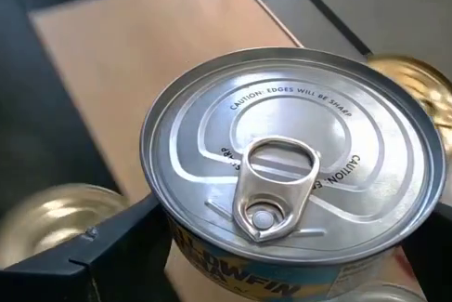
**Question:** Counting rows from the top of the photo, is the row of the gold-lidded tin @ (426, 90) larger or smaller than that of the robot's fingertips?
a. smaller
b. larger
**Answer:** a.

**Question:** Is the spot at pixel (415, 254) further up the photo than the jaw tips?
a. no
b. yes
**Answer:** a.

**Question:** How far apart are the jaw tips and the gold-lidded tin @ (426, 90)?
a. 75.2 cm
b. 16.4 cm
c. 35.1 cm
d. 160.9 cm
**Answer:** b.

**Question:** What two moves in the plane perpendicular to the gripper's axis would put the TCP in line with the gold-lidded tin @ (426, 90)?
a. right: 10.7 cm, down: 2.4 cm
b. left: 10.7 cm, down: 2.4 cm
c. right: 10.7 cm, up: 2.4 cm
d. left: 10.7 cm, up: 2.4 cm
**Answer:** c.

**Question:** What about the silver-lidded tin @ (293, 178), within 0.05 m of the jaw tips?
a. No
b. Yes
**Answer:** b.

